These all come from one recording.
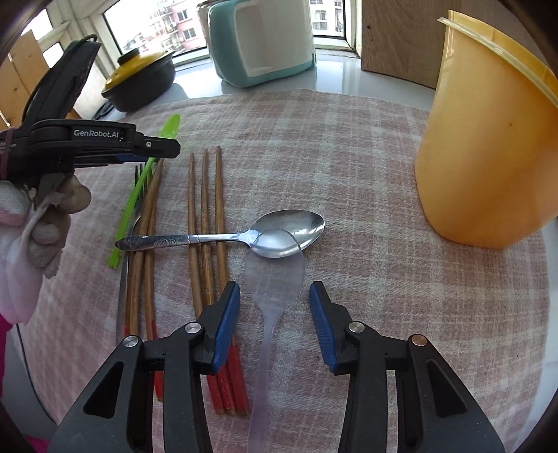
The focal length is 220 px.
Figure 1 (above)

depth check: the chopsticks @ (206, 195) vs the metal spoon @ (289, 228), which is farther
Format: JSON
{"answer": "chopsticks"}
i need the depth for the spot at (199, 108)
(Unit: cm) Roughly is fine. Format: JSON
{"answer_cm": 24}
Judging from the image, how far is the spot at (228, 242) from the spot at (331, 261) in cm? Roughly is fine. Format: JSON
{"answer_cm": 7}
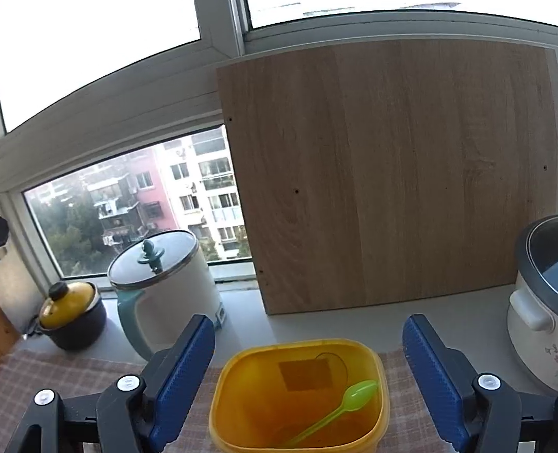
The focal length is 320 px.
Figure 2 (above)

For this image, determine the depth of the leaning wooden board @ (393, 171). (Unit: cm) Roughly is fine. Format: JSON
{"answer_cm": 42}
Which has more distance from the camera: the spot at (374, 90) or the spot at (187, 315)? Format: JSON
{"answer": "spot at (187, 315)"}
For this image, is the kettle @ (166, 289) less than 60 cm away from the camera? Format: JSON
{"answer": true}
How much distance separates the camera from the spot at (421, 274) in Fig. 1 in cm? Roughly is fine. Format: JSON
{"answer_cm": 12}
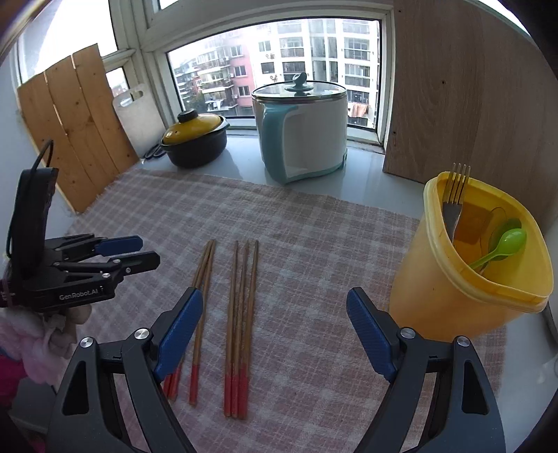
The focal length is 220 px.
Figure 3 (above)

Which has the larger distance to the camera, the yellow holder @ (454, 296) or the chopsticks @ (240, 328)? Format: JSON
{"answer": "chopsticks"}
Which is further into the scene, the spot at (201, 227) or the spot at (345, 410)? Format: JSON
{"answer": "spot at (201, 227)"}
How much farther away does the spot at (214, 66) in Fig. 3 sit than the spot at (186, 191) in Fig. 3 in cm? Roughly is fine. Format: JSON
{"answer_cm": 8}
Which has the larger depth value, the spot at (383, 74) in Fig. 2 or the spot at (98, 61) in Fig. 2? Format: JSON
{"answer": "spot at (98, 61) in Fig. 2"}
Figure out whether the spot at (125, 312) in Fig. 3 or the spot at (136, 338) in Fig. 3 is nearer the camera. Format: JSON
{"answer": "spot at (136, 338) in Fig. 3"}
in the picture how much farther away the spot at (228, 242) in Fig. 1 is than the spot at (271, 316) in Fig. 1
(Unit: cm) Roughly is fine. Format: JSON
{"answer_cm": 3}
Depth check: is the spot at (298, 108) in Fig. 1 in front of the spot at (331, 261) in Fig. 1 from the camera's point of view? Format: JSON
{"answer": false}
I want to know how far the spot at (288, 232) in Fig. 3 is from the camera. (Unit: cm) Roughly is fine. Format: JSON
{"answer_cm": 29}
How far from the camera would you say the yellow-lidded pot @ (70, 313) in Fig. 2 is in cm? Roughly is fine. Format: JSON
{"answer_cm": 50}
